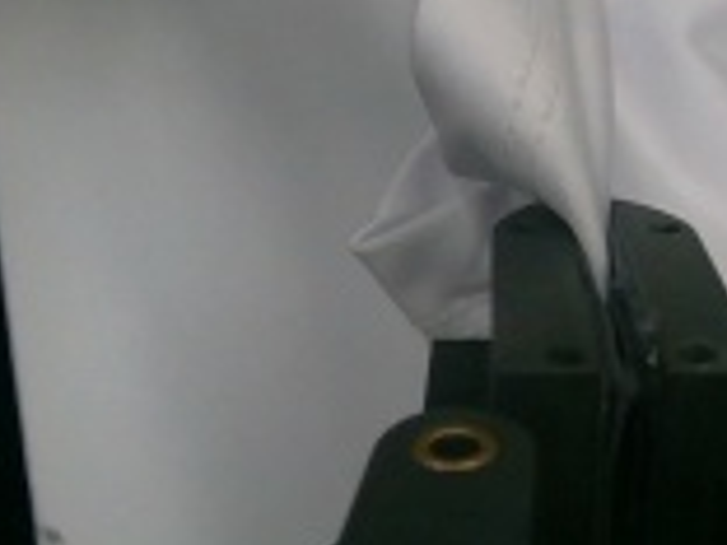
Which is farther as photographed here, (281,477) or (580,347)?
(281,477)

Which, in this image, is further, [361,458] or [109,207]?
[109,207]

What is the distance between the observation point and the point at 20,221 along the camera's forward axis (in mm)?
179

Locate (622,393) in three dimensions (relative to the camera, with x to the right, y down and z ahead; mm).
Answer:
(21, 10, 82)

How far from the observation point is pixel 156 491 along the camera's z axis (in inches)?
5.91

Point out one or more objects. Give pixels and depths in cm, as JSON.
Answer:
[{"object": "hem", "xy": [519, 11], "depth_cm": 10.6}]

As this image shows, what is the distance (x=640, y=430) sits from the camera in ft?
0.26

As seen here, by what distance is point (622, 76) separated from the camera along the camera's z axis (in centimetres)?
19.7

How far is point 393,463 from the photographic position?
0.226 feet

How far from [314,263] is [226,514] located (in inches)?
1.76

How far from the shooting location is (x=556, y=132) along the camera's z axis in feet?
0.33

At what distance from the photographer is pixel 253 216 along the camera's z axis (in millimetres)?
178

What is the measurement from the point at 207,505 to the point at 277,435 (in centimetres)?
1.4

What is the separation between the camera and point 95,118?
0.19 metres

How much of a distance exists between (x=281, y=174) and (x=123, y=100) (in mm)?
35

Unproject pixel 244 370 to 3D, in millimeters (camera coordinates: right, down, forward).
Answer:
(-18, 15, 161)

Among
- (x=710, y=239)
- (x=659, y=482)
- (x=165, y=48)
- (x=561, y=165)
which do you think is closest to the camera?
(x=659, y=482)
